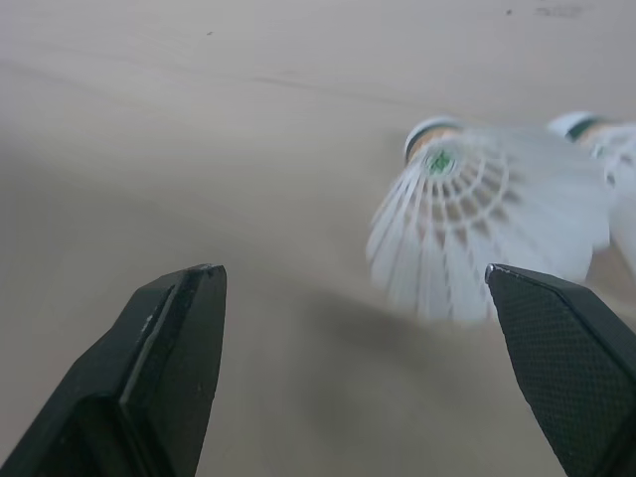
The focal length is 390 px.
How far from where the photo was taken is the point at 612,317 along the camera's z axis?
6.8 cm

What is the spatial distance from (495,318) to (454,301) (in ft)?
0.045

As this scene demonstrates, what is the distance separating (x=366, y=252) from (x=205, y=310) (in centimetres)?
7.3

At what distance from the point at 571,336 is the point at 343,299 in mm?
68

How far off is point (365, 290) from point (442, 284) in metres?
0.025

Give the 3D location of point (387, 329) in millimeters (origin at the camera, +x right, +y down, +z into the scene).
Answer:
(20, 27, 118)

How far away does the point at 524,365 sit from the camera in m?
0.084

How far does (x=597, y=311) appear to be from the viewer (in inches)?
2.72

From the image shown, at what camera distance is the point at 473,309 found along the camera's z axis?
12.2cm

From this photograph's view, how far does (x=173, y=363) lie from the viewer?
0.063m

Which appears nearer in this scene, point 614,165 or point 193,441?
point 193,441

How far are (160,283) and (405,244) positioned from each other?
0.280 feet

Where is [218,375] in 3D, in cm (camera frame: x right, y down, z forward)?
(-2.1, 2.8, 7.9)

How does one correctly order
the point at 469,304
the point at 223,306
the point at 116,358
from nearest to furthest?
the point at 116,358 < the point at 223,306 < the point at 469,304

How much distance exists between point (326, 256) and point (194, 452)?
0.078m

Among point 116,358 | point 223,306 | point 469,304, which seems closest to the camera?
point 116,358

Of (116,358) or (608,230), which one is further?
(608,230)

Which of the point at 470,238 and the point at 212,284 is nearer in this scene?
the point at 212,284

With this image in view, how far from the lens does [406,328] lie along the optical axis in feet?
0.394

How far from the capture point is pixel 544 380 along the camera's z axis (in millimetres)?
77

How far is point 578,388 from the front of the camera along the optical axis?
6.6cm

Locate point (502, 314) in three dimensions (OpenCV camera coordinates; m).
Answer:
(0.045, 0.018, 0.095)

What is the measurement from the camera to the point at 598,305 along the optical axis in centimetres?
7.1
